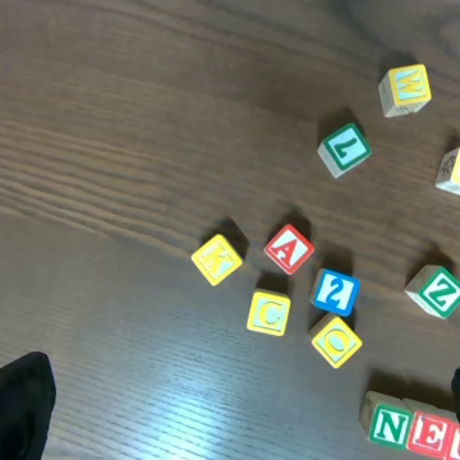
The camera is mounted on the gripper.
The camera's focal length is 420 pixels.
required jaw opening for the yellow block at (267, 320): 0.03m
the yellow cube at (216, 260) - width: 0.03m
